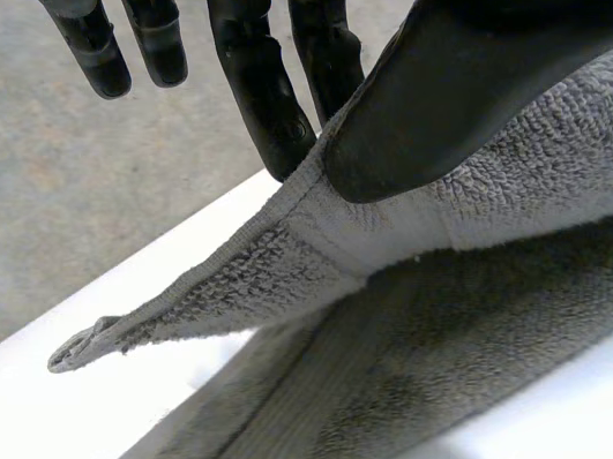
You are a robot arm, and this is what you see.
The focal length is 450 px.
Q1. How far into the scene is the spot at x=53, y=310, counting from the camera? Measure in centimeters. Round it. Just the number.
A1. 59

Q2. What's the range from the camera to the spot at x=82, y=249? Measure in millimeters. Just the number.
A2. 616

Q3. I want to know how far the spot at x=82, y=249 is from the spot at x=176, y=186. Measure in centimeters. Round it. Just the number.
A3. 15

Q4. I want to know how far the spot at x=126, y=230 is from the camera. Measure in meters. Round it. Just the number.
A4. 0.64

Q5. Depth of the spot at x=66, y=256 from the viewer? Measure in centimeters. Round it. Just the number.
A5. 61

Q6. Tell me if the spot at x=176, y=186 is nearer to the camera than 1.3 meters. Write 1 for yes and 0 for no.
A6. 1

